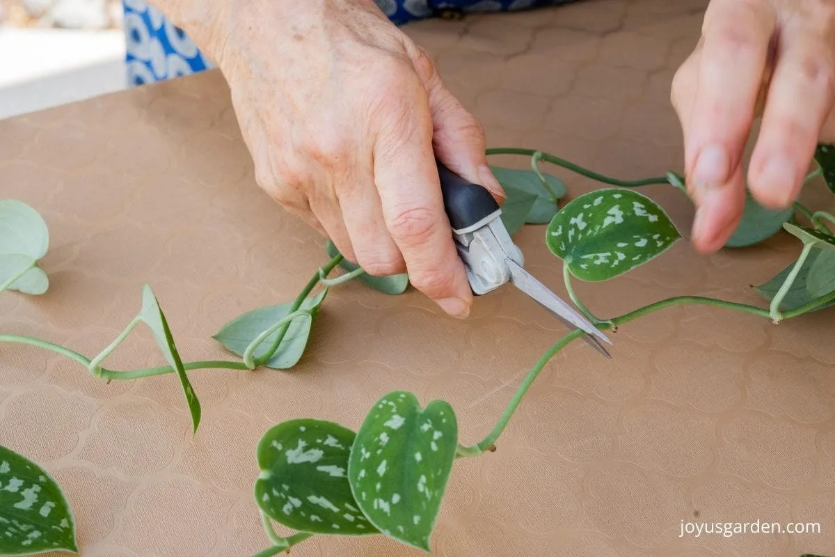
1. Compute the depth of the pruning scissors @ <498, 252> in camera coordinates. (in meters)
0.492m from the camera.
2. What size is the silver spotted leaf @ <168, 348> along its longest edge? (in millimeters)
It measures roughly 57mm.
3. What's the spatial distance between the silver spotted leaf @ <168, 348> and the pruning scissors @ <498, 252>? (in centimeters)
Approximately 13.3cm.
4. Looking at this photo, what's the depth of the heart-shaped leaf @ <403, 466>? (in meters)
Around 0.429m.
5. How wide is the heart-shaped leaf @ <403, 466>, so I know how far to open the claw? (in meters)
The heart-shaped leaf @ <403, 466>: about 0.035m.
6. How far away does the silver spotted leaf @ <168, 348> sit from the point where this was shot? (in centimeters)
About 46.8cm from the camera.
